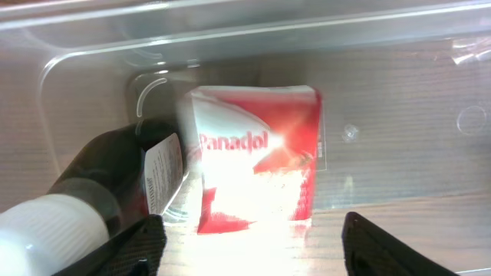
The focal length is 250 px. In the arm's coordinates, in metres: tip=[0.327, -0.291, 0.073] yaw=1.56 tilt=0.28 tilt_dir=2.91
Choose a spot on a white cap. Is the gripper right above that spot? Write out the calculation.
White cap: at (54, 234)
Where the gripper would land: (241, 190)
Offset right in the image ≈ -0.052 m
Offset up in the image ≈ 0.013 m (measured in the arm's xy plane; from this camera angle, the point appears below the landing spot)
Image right, in the arm's axes = (cos(yaw), sin(yaw)) = (cos(1.56), sin(1.56)) = (0.011, 1.000)
Image up, in the arm's axes = (-sin(yaw), cos(yaw)) = (-1.000, 0.011)
Move = offset right × image right + offset up × image up = -0.052 × (0.011, 1.000) + 0.013 × (-1.000, 0.011) = (-0.014, -0.052) m
Target = tip + move = (0.327, -0.291) + (-0.014, -0.052) = (0.313, -0.343) m
Distance to move = √((-0.014)² + (-0.052)²) = 0.054 m
Lined up (within 0.02 m)? 0.054 ≥ 0.02, so no
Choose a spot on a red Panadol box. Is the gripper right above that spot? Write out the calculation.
Red Panadol box: at (257, 153)
Where the gripper would land: (241, 190)
Offset right in the image ≈ 0.008 m
Offset up in the image ≈ 0.020 m
Image right, in the arm's axes = (cos(yaw), sin(yaw)) = (cos(1.56), sin(1.56)) = (0.011, 1.000)
Image up, in the arm's axes = (-sin(yaw), cos(yaw)) = (-1.000, 0.011)
Move = offset right × image right + offset up × image up = 0.008 × (0.011, 1.000) + 0.020 × (-1.000, 0.011) = (-0.020, 0.008) m
Target = tip + move = (0.327, -0.291) + (-0.020, 0.008) = (0.307, -0.283) m
Distance to move = √((-0.020)² + 0.008²) = 0.022 m
Lined up (within 0.02 m)? 0.022 ≥ 0.02, so no
